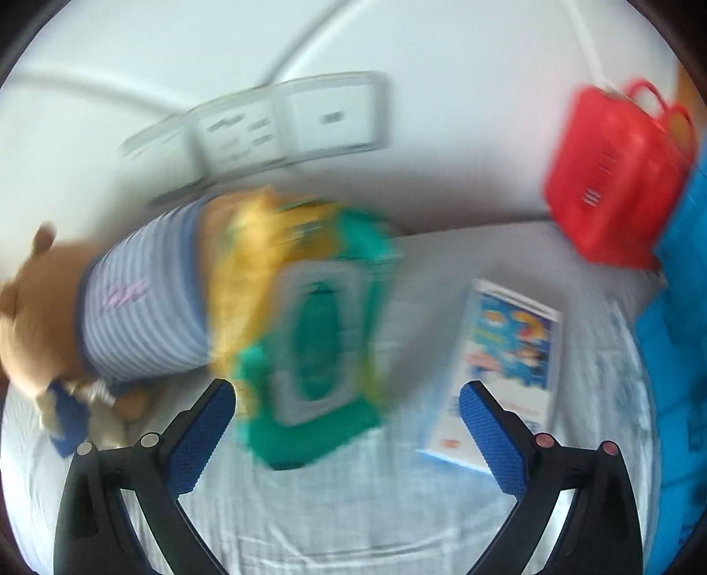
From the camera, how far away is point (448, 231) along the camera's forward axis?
37.8cm

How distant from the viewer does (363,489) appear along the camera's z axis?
8.40 inches

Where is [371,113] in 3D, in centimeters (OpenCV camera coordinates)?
(2.7, -21.9, 26.5)

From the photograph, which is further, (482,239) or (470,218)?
(470,218)

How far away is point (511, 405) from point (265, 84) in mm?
435

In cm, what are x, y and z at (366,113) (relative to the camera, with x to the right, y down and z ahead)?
(2.0, -21.9, 26.5)

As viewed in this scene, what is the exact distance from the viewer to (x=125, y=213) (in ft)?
0.969

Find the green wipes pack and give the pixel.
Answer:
(322, 336)

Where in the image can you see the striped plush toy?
[132, 305]

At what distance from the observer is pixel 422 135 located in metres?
0.294

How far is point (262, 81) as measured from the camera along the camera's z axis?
0.212 metres

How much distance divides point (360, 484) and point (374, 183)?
0.363 metres

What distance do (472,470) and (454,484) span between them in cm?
2.3

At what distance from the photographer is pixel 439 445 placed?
0.754 ft

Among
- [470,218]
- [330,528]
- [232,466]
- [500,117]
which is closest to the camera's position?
[330,528]

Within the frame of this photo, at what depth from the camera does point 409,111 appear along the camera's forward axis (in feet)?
0.872

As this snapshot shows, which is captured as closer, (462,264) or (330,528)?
(330,528)

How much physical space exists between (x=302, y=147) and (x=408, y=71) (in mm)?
159

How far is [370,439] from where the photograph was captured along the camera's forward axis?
240mm
